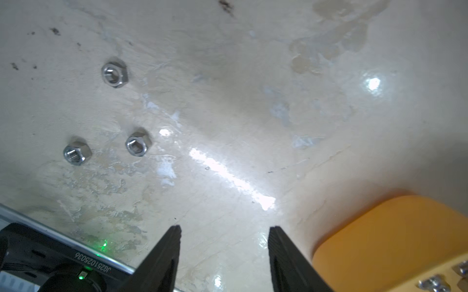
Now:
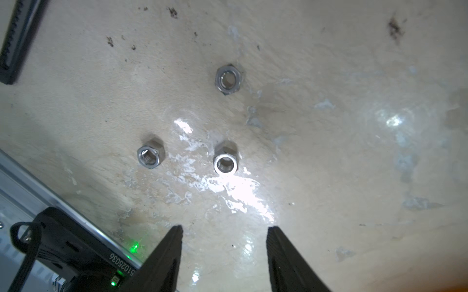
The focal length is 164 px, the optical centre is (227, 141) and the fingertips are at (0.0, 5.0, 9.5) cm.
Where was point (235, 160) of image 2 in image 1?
[144, 142]
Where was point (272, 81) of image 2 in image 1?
[151, 68]
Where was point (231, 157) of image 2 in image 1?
[140, 139]
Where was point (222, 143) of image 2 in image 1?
[133, 129]
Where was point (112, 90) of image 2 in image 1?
[30, 106]
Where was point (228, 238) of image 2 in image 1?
[169, 212]
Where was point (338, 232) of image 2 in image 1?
[254, 184]
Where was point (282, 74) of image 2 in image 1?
[157, 60]
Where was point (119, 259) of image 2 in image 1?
[84, 256]
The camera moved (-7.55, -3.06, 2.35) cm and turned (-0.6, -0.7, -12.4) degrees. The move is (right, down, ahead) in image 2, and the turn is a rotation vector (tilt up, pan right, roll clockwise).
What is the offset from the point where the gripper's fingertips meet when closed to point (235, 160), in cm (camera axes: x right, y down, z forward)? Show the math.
Match in image 1: (144, 142)
Lens distortion: small
Corrected for the turn = (144, 142) rotated by (0.6, 0.7, 12.4) degrees = (148, 123)
Parallax in x = 148 - 235 = -87 px
Pixels from centre = 148 - 227 = -79 px
Depth = (focal length * move right - pixels from centre * move ahead) / parallax = (164 * (-7.55) - (-79) * 2.35) / (-87) = (-1238.2 - (-185.65)) / (-87) = -1052.55 / (-87) = 12.1 cm
Right of the camera = (x - centre x) * depth / focal length = (235 - 227) * 12.1 / 164 = 0.6 cm
Down from the camera = (y - centre y) * depth / focal length = (160 - 141) * 12.1 / 164 = 1.4 cm
From the fingertips = (right, down, depth) - fingertips = (0.6, 1.4, 12.1) - (0.0, 5.0, 9.5) = (0.6, -3.6, 2.6) cm
Between the fingers? no
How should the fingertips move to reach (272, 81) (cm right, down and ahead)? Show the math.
Match in image 1: (151, 68)
Lens distortion: small
Corrected for the turn = (151, 68) rotated by (0.6, 0.7, 12.4) degrees = (171, 52)
Parallax in x = 171 - 272 = -101 px
Pixels from centre = 171 - 227 = -56 px
Depth = (focal length * move right - pixels from centre * move ahead) / parallax = (164 * (-7.55) - (-56) * 2.35) / (-101) = (-1238.2 - (-131.6)) / (-101) = -1106.6 / (-101) = 11.0 cm
Right of the camera: about 3.1 cm
Down from the camera: about -3.8 cm
From the fingertips = (right, down, depth) - fingertips = (3.1, -3.8, 11.0) - (0.0, 5.0, 9.5) = (3.1, -8.8, 1.5) cm
Between the fingers? no
